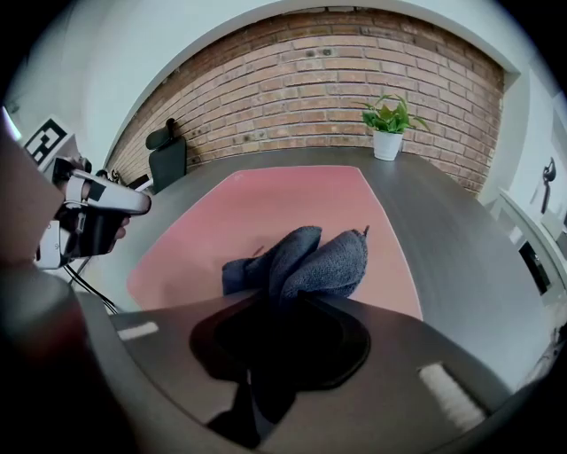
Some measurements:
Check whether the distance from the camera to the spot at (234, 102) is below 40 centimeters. no
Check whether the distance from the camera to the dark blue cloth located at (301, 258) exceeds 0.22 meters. no
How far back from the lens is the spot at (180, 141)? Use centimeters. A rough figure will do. 66 centimeters
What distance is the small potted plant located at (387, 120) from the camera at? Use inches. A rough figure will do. 12 inches
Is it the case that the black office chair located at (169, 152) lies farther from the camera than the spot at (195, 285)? yes
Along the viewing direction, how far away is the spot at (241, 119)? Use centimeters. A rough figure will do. 60 centimeters
